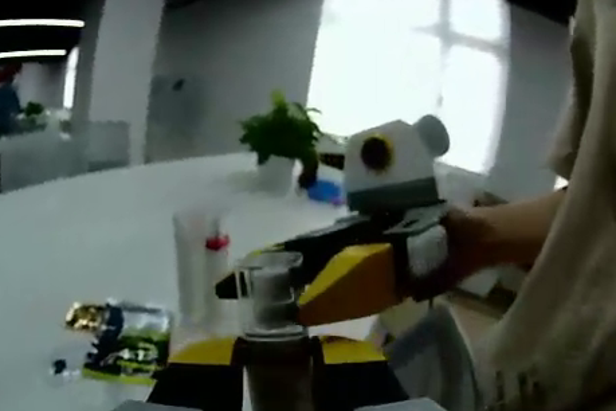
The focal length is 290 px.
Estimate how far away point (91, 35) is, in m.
1.927
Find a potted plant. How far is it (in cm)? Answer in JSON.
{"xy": [283, 133], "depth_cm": 109.6}
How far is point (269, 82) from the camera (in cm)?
259.4
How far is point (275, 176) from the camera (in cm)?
113.4
